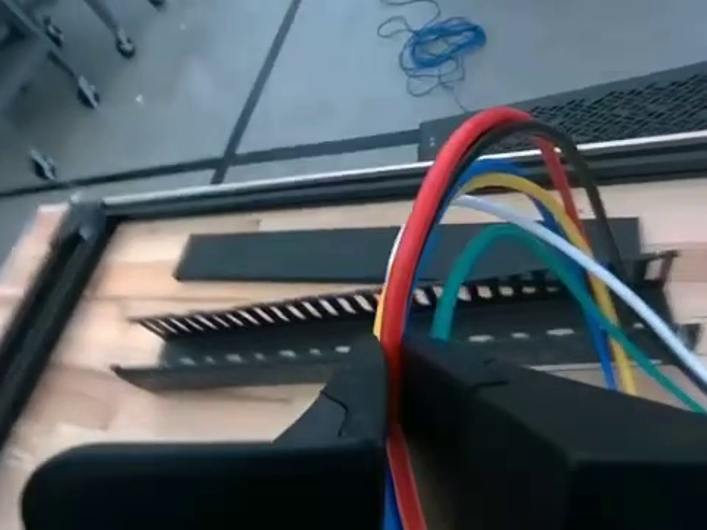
As far as I can tell, pixel (648, 357) is 0.28 metres from the camera.
The camera sees pixel (578, 306) at a depth of 0.30 metres.
In the real scene, pixel (648, 357) and pixel (394, 108) are separated by 1.62 metres, point to point.
Pixel (146, 30) sits 3.03 metres from the camera.
The z-distance from the camera to pixel (24, 56) is 2.58 metres.
The direct distance between pixel (578, 306) and pixel (146, 30) works out to 3.47 metres.
From the lens, pixel (394, 108) is about 1.76 metres away.
Between pixel (62, 354) and pixel (130, 156), the one that lies farther from the camera is pixel (130, 156).
